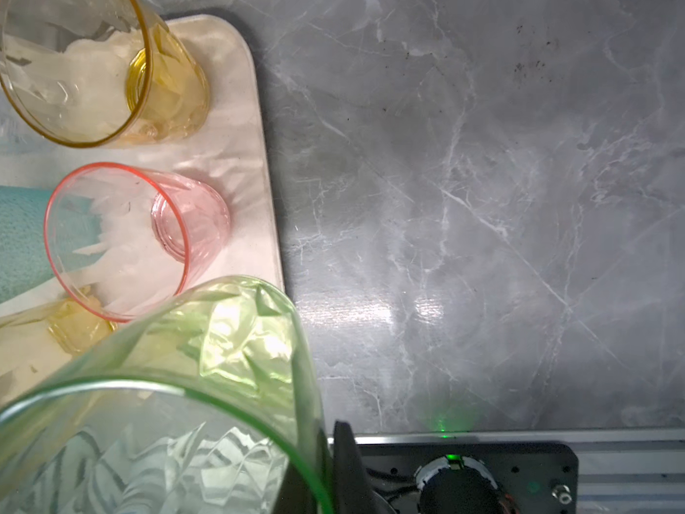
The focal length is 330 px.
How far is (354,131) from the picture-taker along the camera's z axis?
0.243 metres

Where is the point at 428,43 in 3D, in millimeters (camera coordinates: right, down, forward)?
(58, -138, 230)

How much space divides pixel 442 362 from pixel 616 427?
151mm

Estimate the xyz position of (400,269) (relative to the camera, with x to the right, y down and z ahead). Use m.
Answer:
(0.045, 0.009, 0.265)

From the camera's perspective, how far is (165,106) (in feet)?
0.579

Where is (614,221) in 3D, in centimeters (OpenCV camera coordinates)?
(19.6, -2.4, 25.2)

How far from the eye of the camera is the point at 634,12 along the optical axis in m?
0.223

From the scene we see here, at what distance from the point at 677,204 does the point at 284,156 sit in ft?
0.931

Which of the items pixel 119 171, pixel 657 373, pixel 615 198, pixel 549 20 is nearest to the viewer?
pixel 119 171

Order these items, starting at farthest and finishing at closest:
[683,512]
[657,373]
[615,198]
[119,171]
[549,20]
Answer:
[683,512] → [657,373] → [615,198] → [549,20] → [119,171]

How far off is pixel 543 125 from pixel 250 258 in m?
0.233

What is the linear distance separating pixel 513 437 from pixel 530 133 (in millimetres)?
232

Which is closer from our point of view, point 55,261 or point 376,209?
point 55,261

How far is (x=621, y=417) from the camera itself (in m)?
0.286

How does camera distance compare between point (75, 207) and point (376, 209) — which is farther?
point (376, 209)

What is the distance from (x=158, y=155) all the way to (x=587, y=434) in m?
0.409

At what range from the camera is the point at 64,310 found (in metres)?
0.248

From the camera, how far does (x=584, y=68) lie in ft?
0.756

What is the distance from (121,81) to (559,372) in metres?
0.398

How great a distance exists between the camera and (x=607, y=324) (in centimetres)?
26.9

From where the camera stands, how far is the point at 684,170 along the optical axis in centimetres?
24.3

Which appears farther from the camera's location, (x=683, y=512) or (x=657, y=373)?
(x=683, y=512)

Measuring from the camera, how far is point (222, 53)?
23.1 cm
